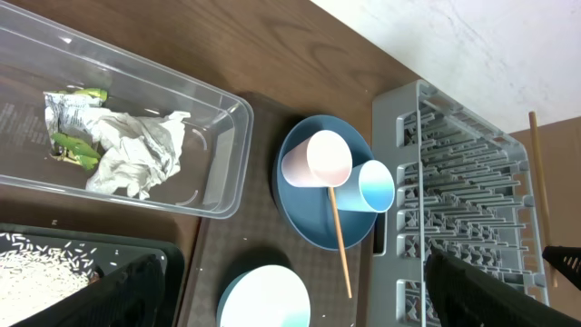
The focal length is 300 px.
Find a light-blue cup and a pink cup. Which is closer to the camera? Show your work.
Light-blue cup: at (372, 194), depth ≈ 45.0 cm
Pink cup: at (318, 163), depth ≈ 38.5 cm
Compare the depths: 38.5 < 45.0
Answer: pink cup
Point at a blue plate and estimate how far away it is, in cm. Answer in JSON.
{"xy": [303, 203], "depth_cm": 45.8}
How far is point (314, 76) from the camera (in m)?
0.528
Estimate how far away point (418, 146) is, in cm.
49.6
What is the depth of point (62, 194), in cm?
29.7
